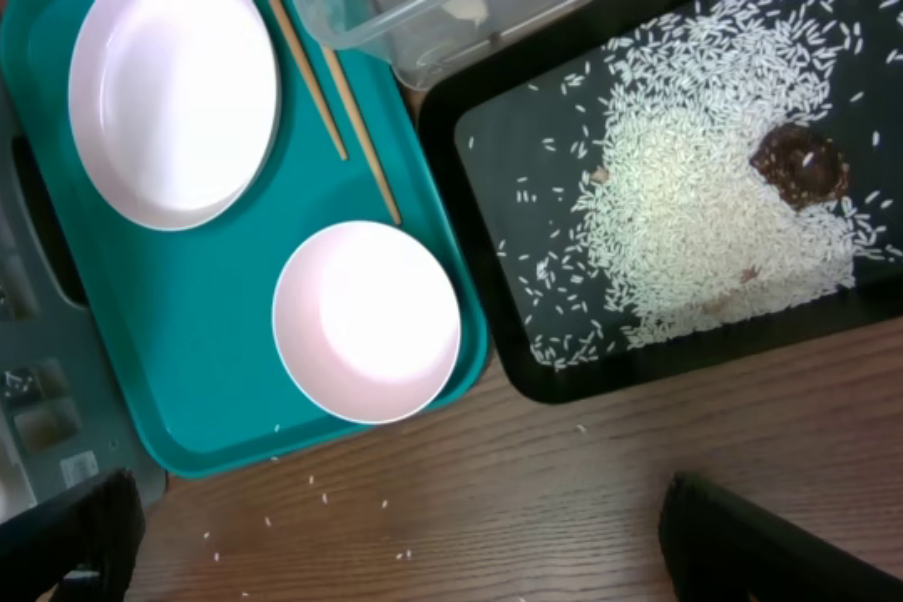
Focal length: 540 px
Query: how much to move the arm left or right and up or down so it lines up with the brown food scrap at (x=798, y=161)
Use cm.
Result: 19.7 right, 2.3 up
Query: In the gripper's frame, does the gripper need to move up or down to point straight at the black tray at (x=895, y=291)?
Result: down
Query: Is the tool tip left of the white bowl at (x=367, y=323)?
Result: No
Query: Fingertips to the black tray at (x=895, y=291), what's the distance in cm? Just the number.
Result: 29.0
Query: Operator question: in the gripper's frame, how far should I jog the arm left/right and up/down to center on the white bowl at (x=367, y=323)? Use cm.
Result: 2.3 left, 9.4 down
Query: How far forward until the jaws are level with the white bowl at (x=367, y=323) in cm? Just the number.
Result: 25.1
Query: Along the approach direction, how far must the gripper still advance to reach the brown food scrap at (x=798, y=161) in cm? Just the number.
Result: 20.0
